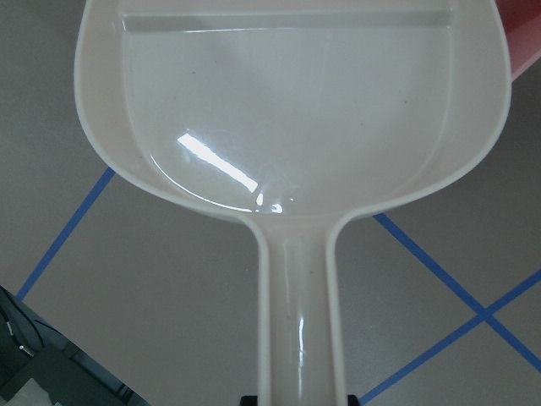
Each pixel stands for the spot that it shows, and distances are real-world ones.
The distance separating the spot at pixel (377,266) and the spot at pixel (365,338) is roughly 9.0 centimetres.
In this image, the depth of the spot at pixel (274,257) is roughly 14.6 centimetres.
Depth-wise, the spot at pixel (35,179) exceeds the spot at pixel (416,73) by 22.1 centimetres.
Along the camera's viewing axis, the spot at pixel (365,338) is 44.2 centimetres out.
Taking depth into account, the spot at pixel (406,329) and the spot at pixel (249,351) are 18.4 centimetres apart.
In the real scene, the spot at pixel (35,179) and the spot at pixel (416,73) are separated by 41.6 centimetres, point to point.
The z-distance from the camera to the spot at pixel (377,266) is 41.3 centimetres.
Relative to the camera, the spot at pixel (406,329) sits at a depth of 43.0 centimetres.
